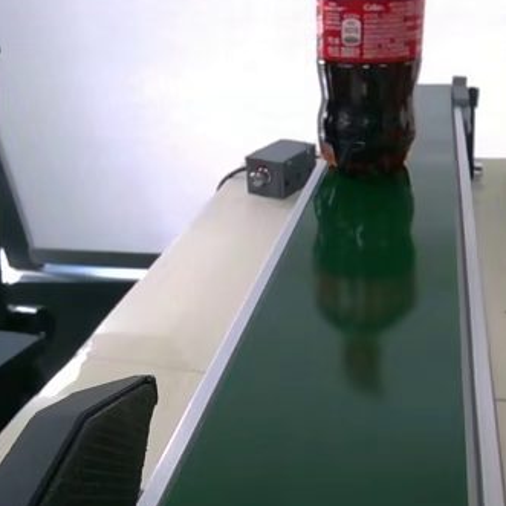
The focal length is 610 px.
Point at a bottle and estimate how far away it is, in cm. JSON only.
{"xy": [370, 3], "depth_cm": 31.1}
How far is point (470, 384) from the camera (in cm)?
18.8
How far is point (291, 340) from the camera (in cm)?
21.3
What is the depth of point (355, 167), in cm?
36.6
